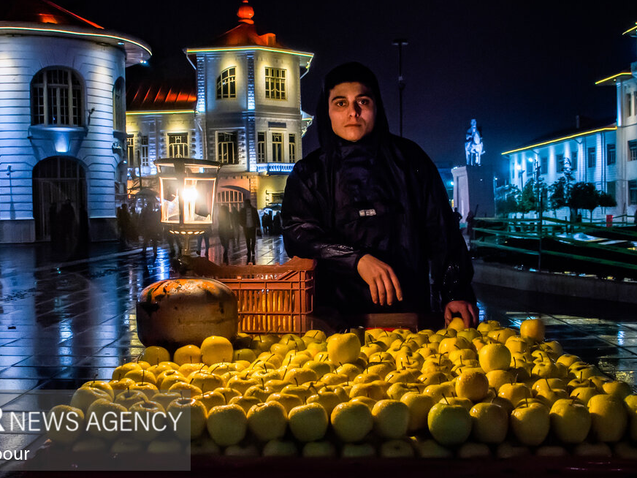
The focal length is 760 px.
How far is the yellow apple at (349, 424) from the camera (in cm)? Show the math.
Edge pixels: (330, 421), (373, 421)
Real size: about 14.3 cm
Apparent size = 373 - 330 = 43 px
Distance from the camera = focal length * real size / apparent size = 760 * 14.3 / 43 = 252.7 cm
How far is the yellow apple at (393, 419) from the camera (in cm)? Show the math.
Edge pixels: (390, 398), (390, 439)
Real size: about 13.4 cm
Apparent size = 439 - 398 = 41 px
Distance from the camera = focal length * real size / apparent size = 760 * 13.4 / 41 = 248.4 cm
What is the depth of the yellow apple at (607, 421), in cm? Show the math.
Edge pixels: (606, 394), (606, 443)
Real size: about 16.3 cm
Apparent size = 443 - 394 = 49 px
Distance from the camera = focal length * real size / apparent size = 760 * 16.3 / 49 = 252.8 cm
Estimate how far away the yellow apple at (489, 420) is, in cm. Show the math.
Edge pixels: (488, 402), (488, 443)
Real size: about 13.5 cm
Apparent size = 443 - 402 = 41 px
Distance from the camera = focal length * real size / apparent size = 760 * 13.5 / 41 = 250.2 cm
